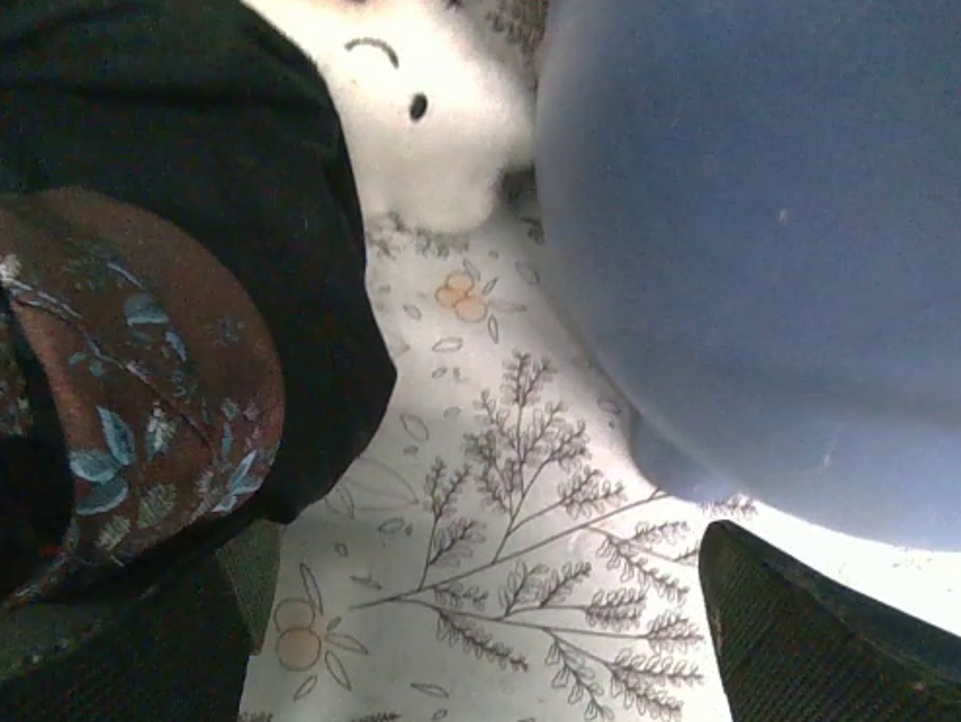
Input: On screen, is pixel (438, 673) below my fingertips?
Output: Yes.
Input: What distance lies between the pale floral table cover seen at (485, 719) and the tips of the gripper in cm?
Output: Straight-line range from the fingertips to the pale floral table cover: 7.3 cm.
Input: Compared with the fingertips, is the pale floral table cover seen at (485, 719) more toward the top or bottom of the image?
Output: The pale floral table cover seen at (485, 719) is nearer the bottom of the image than the fingertips.
